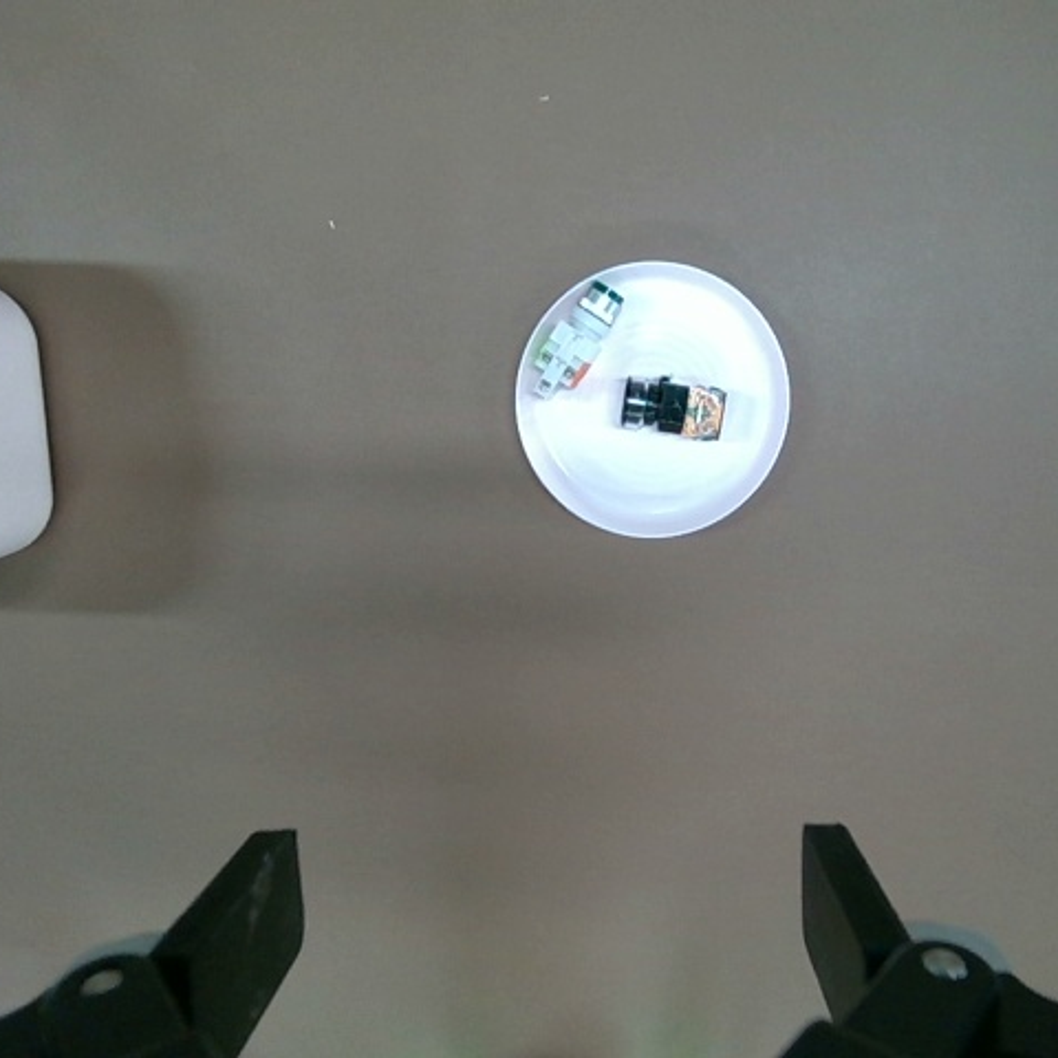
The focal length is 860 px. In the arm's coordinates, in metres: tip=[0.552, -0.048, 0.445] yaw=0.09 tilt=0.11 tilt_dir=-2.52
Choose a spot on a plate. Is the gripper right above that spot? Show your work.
Plate: pixel (638, 483)
Spot straight below the gripper: (645, 509)
Error right in the image ≈ -0.004 m
Error up in the image ≈ 0.017 m
Image right, in the arm's axes = (cos(yaw), sin(yaw)) = (cos(0.09), sin(0.09)) = (0.996, 0.090)
Image up, in the arm's axes = (-sin(yaw), cos(yaw)) = (-0.090, 0.996)
Move = error right × image right + error up × image up = -0.004 × (0.996, 0.090) + 0.017 × (-0.090, 0.996) = (-0.006, 0.017) m
New position = tip + move = (0.552, -0.048) + (-0.006, 0.017) = (0.546, -0.031) m
Distance to move = √((-0.006)² + 0.017²) = 0.018 m
Lined up (within 0.02 m)? 0.018 < 0.02, so yes
